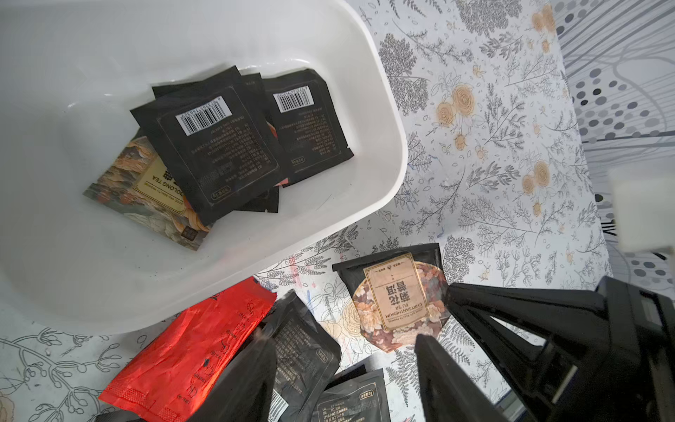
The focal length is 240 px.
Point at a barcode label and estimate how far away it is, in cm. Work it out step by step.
Location: (209, 113)
Endpoints: (181, 126), (227, 105)
Size in pixels = √((227 − 181)² + (126 − 105)²) = 51 px
Physical size ≈ 3.5 cm
Depth = focal length × physical size ÷ size in pixels = 240 × 3.5 ÷ 51 = 16.5 cm
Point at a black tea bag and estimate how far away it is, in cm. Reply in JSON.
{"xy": [313, 141], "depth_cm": 22.2}
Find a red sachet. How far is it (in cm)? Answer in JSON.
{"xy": [162, 385], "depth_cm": 15.2}
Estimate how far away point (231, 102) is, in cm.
18.2
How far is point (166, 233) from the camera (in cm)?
17.6
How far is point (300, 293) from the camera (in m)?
0.219
